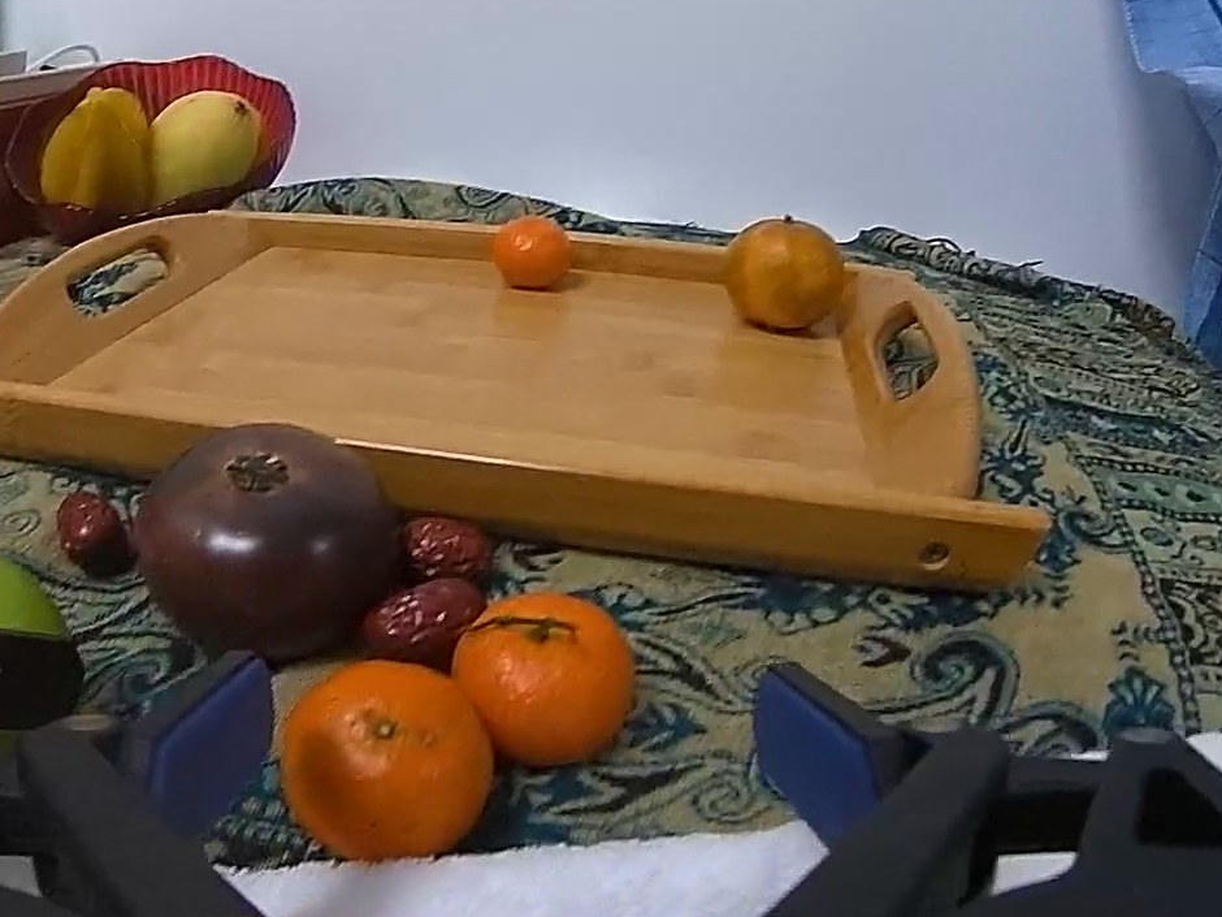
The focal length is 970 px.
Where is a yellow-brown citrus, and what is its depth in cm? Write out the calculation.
Pixel: (785, 272)
Opposite edges: (723, 260), (843, 294)
Span in the image = √((843 - 723)² + (294 - 260)²) = 125 px
Real span ≈ 5.4 cm
Depth = focal length × real span / span in the image = 970 × 5.4 / 125 = 41.9 cm
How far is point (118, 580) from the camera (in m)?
0.257
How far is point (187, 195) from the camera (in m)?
0.604
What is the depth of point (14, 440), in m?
0.296
